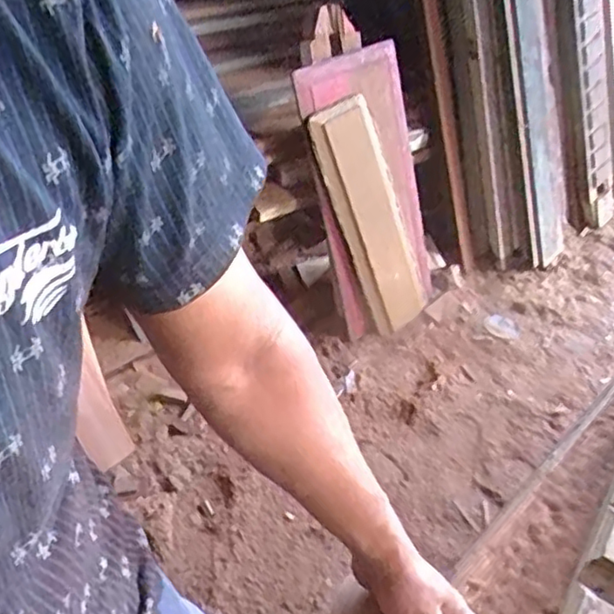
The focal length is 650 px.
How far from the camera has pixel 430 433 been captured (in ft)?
5.409

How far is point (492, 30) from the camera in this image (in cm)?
162.0

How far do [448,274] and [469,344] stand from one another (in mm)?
245

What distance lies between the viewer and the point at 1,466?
24.4cm

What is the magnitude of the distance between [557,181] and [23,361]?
1971 mm

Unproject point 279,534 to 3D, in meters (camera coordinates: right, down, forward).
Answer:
(-0.062, 0.509, 1.446)

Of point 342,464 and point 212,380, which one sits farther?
point 342,464

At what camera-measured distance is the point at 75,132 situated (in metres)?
0.236

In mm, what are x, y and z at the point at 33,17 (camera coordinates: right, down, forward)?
(-91, -97, 216)

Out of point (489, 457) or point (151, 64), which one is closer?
point (151, 64)

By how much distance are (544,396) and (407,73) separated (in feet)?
3.185

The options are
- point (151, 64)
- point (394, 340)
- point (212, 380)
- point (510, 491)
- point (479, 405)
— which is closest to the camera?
point (151, 64)

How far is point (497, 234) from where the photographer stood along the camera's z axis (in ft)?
6.439

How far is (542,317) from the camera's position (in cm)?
190.8

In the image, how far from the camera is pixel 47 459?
0.886ft

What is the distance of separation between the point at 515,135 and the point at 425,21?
1.307 feet

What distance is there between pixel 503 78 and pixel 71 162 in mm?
1682

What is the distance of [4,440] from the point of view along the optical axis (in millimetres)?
240

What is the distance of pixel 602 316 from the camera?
193.5 centimetres

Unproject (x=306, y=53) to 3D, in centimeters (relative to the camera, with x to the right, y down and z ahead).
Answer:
(-0.1, -60.5, 154.2)

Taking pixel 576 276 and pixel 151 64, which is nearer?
pixel 151 64

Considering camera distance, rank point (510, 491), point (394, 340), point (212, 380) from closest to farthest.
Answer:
point (212, 380) → point (510, 491) → point (394, 340)

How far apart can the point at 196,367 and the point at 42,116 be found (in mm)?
210
